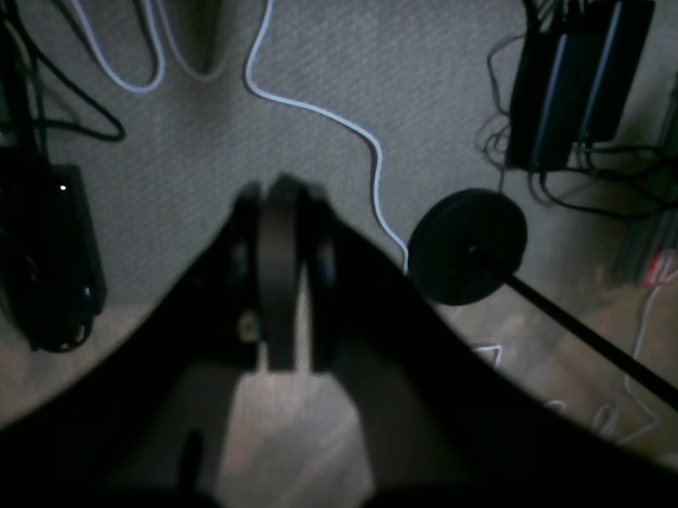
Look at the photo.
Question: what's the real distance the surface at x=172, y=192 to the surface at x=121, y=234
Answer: They're about 83 millimetres apart.

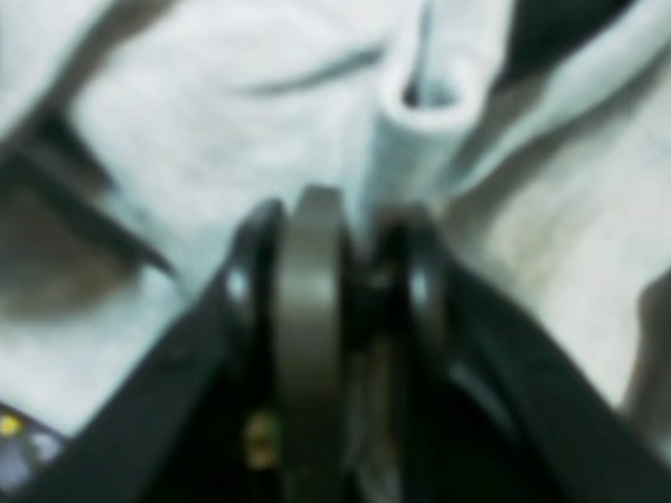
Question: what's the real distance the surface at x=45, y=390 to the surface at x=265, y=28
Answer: They're about 105 millimetres apart.

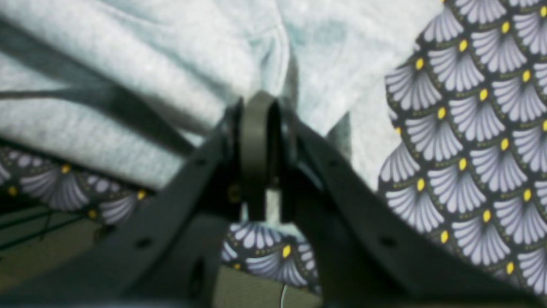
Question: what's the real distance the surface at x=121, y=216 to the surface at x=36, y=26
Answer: They're about 93 millimetres apart.

